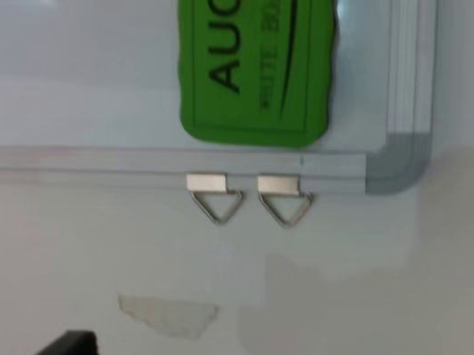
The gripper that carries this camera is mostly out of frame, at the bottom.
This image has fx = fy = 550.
- I need the approach-axis distance from the fingertips to the eraser.
- 135 millimeters
- End effector frame, image vertical: up or down toward the eraser?
- up
- Work out how far left or right the eraser is from the claw.
- 5 millimeters left
